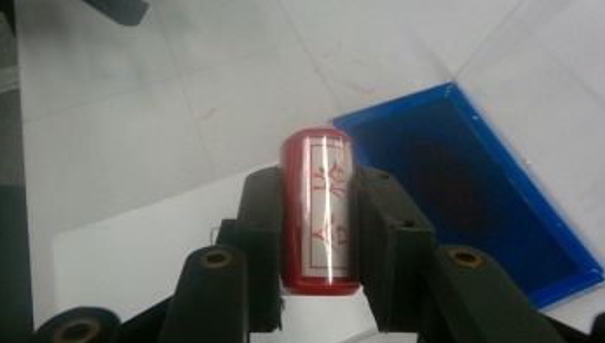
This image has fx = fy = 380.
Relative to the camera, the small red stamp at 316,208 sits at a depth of 0.089 meters.
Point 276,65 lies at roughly 0.268 meters from the camera.
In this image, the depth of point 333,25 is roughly 0.289 meters.
